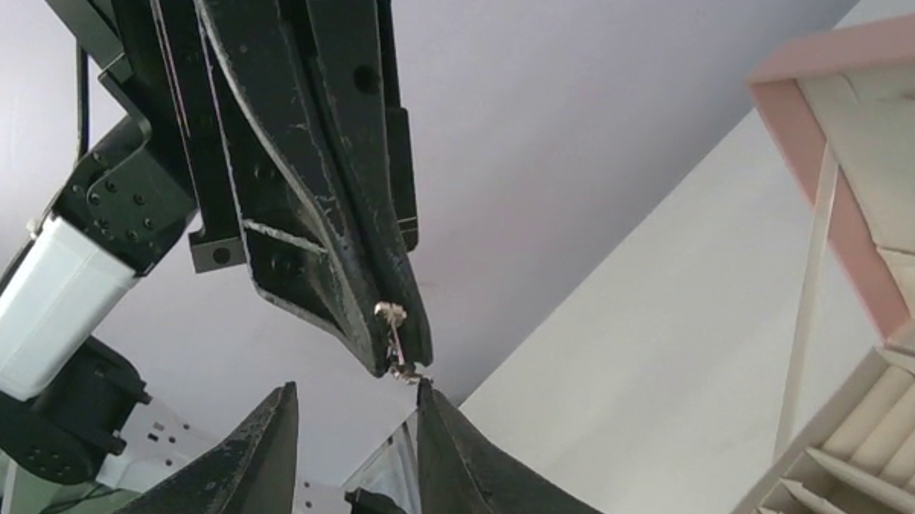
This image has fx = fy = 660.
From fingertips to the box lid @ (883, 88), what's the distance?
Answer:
That's about 25.3 cm.
